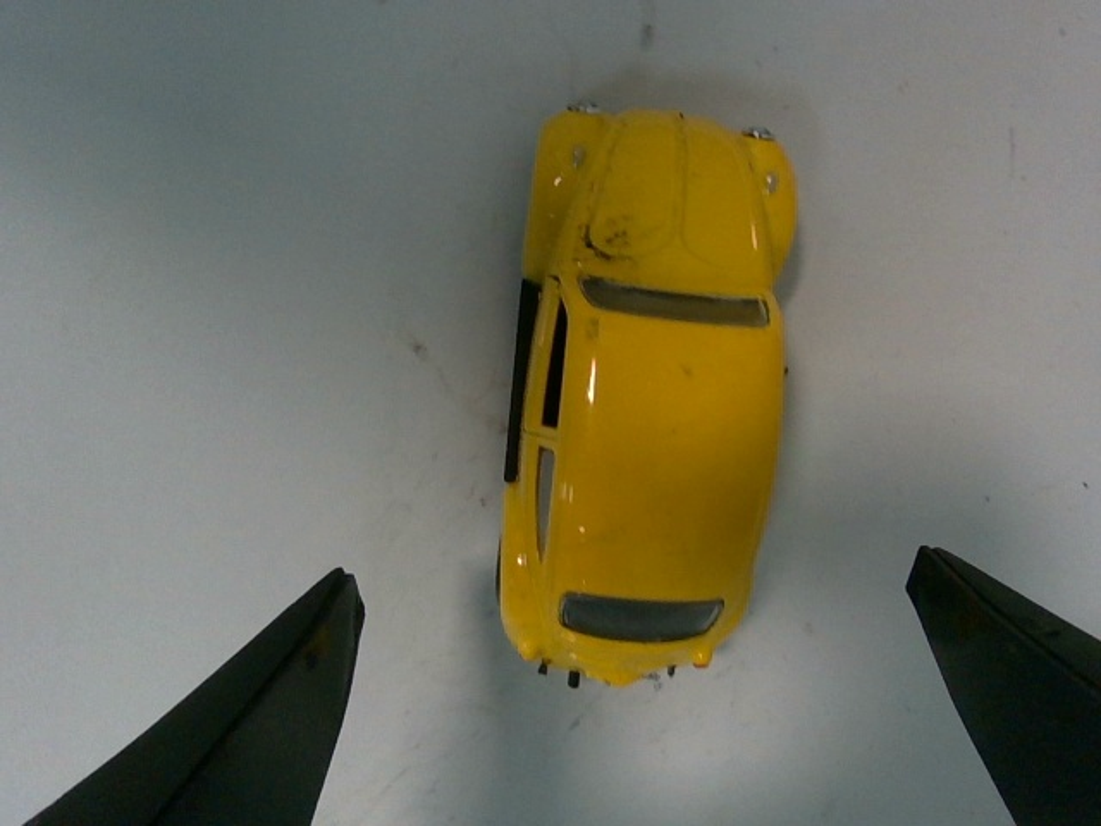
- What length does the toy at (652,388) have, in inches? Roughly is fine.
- around 4 in
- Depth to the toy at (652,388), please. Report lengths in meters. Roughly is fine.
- around 0.10 m
